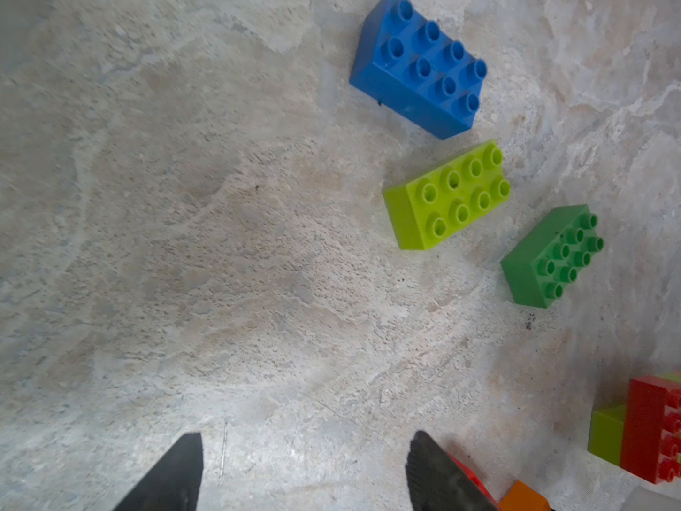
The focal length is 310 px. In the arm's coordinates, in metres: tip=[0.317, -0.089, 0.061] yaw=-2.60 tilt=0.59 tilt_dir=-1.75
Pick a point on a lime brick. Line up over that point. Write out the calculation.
Lime brick: at (448, 196)
Spot straight below the gripper: (261, 382)
Error right in the picture ≈ 0.086 m
Error up in the picture ≈ 0.078 m
Picture right, in the arm's axes = (cos(yaw), sin(yaw)) = (cos(-2.60), sin(-2.60)) = (-0.857, -0.516)
Picture up, in the arm's axes = (-sin(yaw), cos(yaw)) = (0.516, -0.857)
Move = error right × picture right + error up × picture up = 0.086 × (-0.857, -0.516) + 0.078 × (0.516, -0.857) = (-0.033, -0.111) m
Target = tip + move = (0.317, -0.089) + (-0.033, -0.111) = (0.284, -0.200) m
Length of the move = √((-0.033)² + (-0.111)²) = 0.116 m
Lined up already (within 0.02 m)? 0.116 ≥ 0.02, so no
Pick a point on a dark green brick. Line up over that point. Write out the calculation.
Dark green brick: at (552, 257)
Spot straight below the gripper: (261, 382)
Error right in the picture ≈ 0.171 m
Error up in the picture ≈ 0.049 m
Picture right, in the arm's axes = (cos(yaw), sin(yaw)) = (cos(-2.60), sin(-2.60)) = (-0.857, -0.516)
Picture up, in the arm's axes = (-sin(yaw), cos(yaw)) = (0.516, -0.857)
Move = error right × picture right + error up × picture up = 0.171 × (-0.857, -0.516) + 0.049 × (0.516, -0.857) = (-0.121, -0.130) m
Target = tip + move = (0.317, -0.089) + (-0.121, -0.130) = (0.196, -0.219) m
Length of the move = √((-0.121)² + (-0.130)²) = 0.178 m
Lined up already (within 0.02 m)? 0.178 ≥ 0.02, so no
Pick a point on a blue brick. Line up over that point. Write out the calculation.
Blue brick: at (419, 65)
Spot straight below the gripper: (261, 382)
Error right in the picture ≈ 0.067 m
Error up in the picture ≈ 0.130 m
Picture right, in the arm's axes = (cos(yaw), sin(yaw)) = (cos(-2.60), sin(-2.60)) = (-0.857, -0.516)
Picture up, in the arm's axes = (-sin(yaw), cos(yaw)) = (0.516, -0.857)
Move = error right × picture right + error up × picture up = 0.067 × (-0.857, -0.516) + 0.130 × (0.516, -0.857) = (0.010, -0.146) m
Target = tip + move = (0.317, -0.089) + (0.010, -0.146) = (0.327, -0.235) m
Length of the move = √(0.010² + (-0.146)²) = 0.146 m
Lined up already (within 0.02 m)? 0.146 ≥ 0.02, so no
